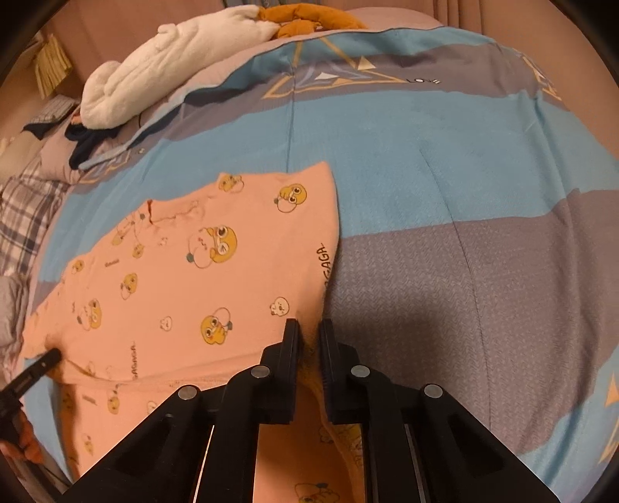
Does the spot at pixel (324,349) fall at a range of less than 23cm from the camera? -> Yes.
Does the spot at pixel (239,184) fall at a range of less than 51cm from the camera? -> Yes.
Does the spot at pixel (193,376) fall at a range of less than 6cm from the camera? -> No.
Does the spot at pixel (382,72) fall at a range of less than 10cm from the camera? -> No.
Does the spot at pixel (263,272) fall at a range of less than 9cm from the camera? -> No.
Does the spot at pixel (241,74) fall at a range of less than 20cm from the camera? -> No.
